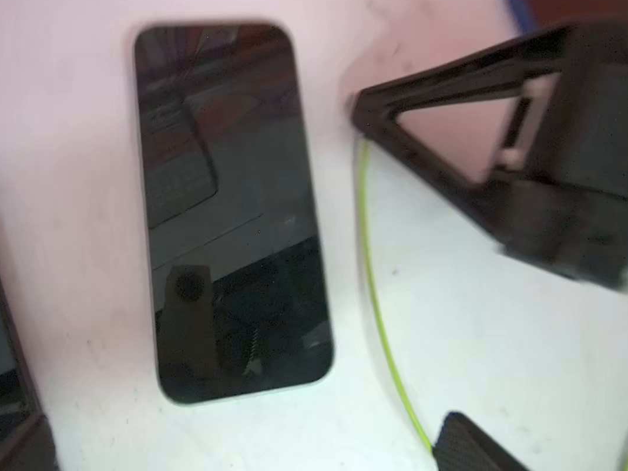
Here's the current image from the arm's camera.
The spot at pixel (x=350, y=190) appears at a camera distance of 185mm.
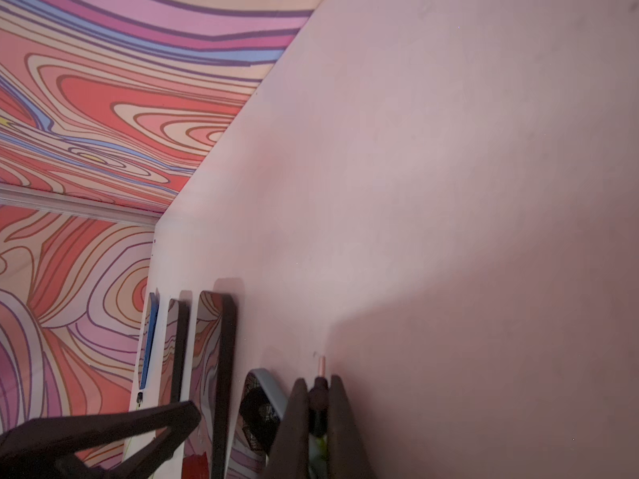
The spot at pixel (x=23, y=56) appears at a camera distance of 269mm.
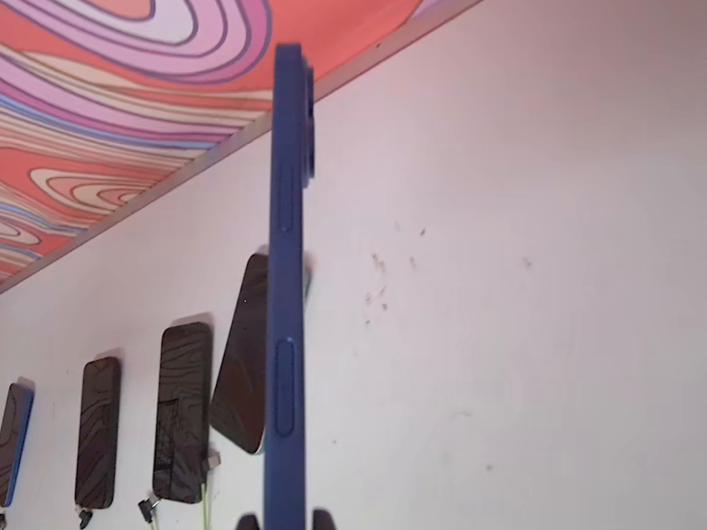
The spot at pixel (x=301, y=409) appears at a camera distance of 84mm.
